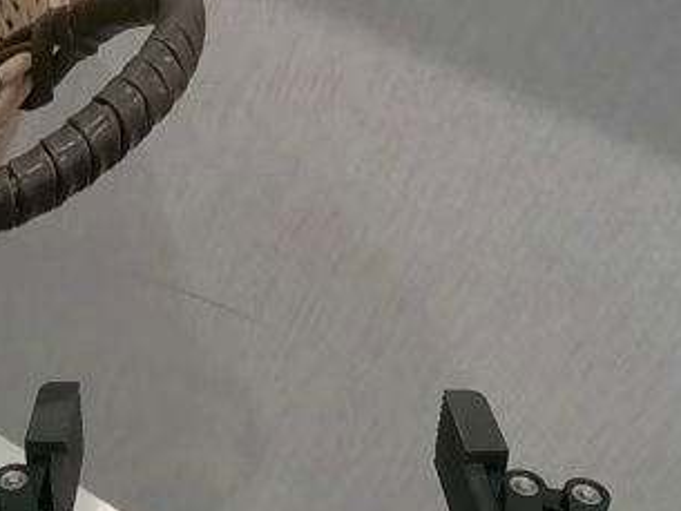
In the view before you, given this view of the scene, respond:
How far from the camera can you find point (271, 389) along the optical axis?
25.98 inches

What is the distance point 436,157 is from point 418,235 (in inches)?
2.21

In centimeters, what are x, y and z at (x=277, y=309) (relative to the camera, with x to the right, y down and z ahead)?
(-4.5, 3.7, 62.9)

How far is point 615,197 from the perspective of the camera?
1.931 ft

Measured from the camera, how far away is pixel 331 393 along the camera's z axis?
2.146 feet

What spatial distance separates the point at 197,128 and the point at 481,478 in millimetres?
441

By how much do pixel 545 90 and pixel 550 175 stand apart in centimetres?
5.7

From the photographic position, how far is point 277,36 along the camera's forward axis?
535mm

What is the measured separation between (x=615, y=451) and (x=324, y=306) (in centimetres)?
23.3

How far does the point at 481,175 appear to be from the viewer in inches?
22.86

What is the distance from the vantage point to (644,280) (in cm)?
61.6

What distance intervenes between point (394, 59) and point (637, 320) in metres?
0.246

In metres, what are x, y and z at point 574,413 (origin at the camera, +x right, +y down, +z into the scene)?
(0.161, 0.109, 0.659)

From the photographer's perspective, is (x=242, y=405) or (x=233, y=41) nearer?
(x=233, y=41)

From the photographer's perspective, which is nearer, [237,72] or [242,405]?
[237,72]

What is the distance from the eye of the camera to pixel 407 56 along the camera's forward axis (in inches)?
21.33

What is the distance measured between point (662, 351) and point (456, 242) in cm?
16.2

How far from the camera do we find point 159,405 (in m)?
0.680

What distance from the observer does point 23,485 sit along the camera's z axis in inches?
5.48

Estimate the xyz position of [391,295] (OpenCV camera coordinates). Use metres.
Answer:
(0.033, 0.026, 0.617)
